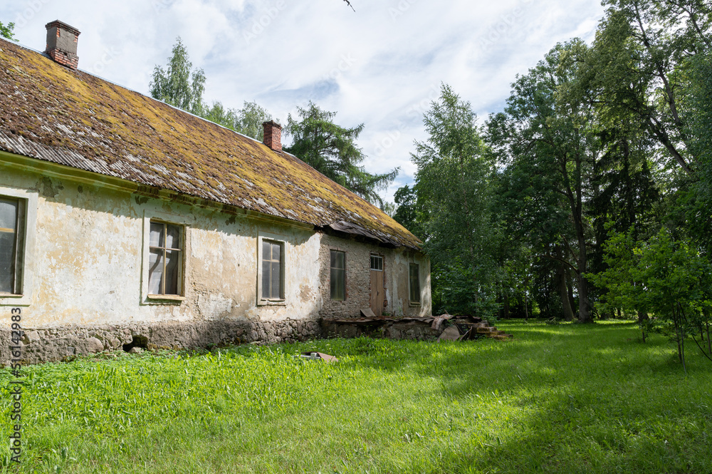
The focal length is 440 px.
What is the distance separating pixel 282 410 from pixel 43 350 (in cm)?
478

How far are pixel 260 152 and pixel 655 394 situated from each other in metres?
14.6

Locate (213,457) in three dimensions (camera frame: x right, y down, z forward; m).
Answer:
(-1.14, 1.76, 3.51)

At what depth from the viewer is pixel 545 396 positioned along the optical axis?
5191 mm

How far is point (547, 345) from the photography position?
11180 millimetres

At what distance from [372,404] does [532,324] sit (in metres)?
22.0

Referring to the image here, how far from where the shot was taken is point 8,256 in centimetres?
692

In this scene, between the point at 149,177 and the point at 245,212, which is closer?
the point at 149,177

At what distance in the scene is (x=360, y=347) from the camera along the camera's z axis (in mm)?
9555

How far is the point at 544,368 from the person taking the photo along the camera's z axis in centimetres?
729

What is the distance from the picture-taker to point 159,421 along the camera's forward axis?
4367 millimetres

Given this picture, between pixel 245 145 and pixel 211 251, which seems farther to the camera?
pixel 245 145

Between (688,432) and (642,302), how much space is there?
13.5 feet

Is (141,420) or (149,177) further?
(149,177)

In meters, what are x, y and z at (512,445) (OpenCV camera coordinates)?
(1.29, 1.72, 3.62)

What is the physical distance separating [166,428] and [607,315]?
38614 mm

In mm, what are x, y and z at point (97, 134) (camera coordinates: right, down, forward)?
(-5335, -2113, 9055)

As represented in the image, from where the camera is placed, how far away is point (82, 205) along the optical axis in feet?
25.7

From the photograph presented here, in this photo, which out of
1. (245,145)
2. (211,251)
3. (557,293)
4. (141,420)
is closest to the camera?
(141,420)

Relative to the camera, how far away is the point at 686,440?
3611 mm

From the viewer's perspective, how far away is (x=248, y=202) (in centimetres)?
1076

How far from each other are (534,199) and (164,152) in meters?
19.3

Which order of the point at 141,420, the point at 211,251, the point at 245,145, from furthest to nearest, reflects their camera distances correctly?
1. the point at 245,145
2. the point at 211,251
3. the point at 141,420
